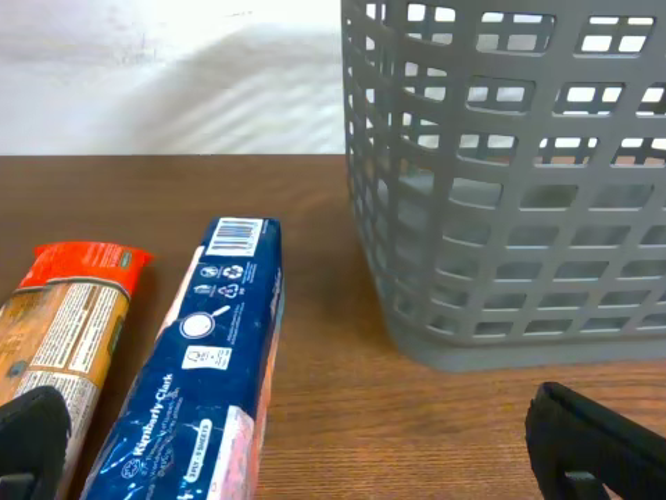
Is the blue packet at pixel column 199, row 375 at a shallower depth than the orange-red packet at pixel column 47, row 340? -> Yes
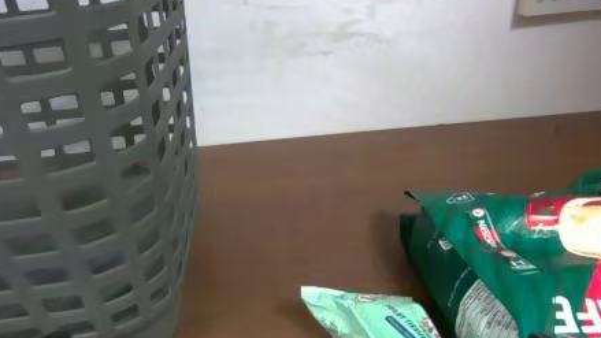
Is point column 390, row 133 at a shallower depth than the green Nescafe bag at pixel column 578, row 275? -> No
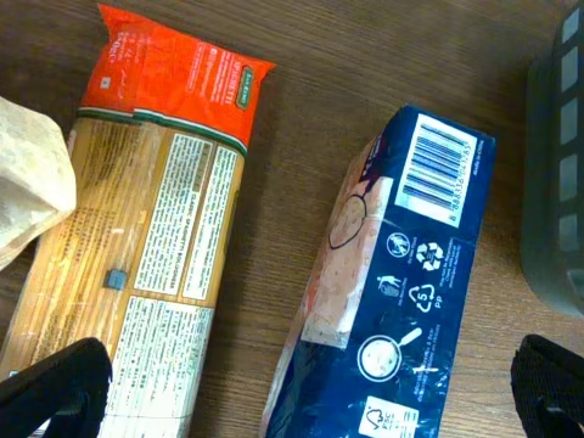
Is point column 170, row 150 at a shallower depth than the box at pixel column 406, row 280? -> No
